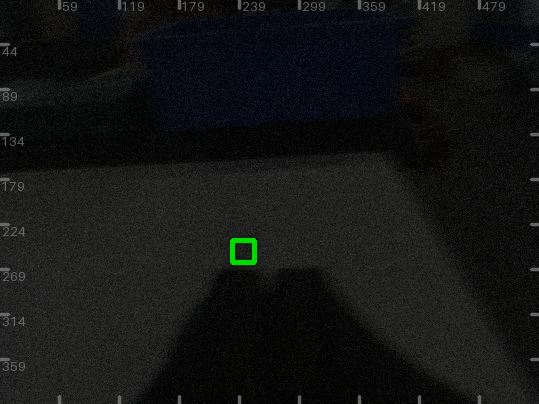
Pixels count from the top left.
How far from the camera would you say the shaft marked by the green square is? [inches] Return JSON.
{"estimate_in": 19.5}

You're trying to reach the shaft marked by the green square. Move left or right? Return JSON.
{"estimate": "left"}

